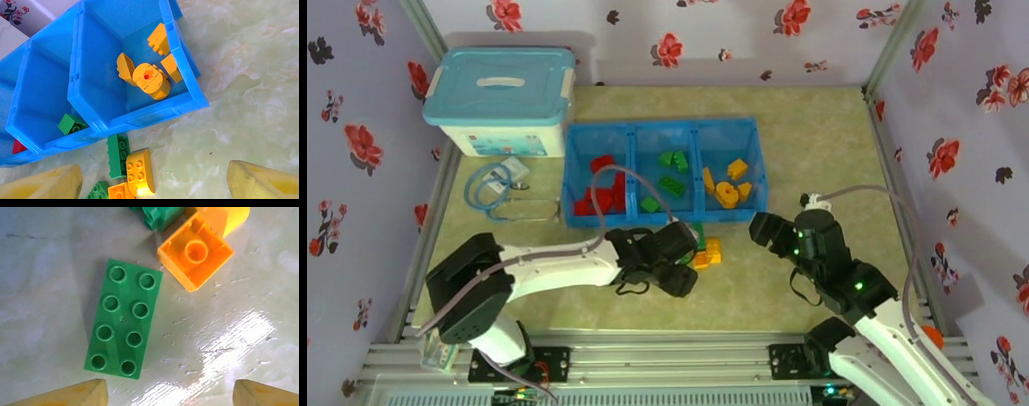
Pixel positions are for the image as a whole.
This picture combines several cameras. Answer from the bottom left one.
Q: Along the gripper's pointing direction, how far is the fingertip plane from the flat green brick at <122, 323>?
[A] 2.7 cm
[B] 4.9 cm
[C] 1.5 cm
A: [A] 2.7 cm
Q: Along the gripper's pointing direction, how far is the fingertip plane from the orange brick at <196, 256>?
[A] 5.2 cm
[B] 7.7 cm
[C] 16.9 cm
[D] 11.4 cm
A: [A] 5.2 cm
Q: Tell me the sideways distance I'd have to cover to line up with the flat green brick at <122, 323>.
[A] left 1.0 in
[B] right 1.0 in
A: [A] left 1.0 in
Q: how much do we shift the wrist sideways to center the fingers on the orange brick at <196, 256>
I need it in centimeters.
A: right 1.5 cm
